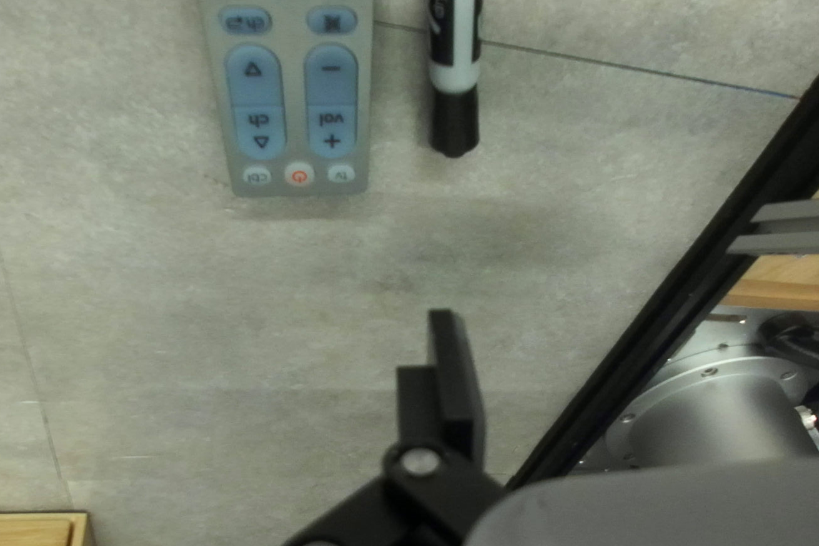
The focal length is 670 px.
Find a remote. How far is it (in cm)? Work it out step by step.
Location: (293, 104)
Edge pixels: (215, 87), (370, 87)
Apparent span = 370 − 215 = 155 px
Actual span ≈ 4.6 cm
Depth = focal length × actual span / apparent span = 670 × 4.6 / 155 = 19.9 cm
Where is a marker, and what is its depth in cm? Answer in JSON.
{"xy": [454, 67], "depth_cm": 20.8}
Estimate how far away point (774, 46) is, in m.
0.24
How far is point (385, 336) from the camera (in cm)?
33.5
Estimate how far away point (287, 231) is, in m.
0.27
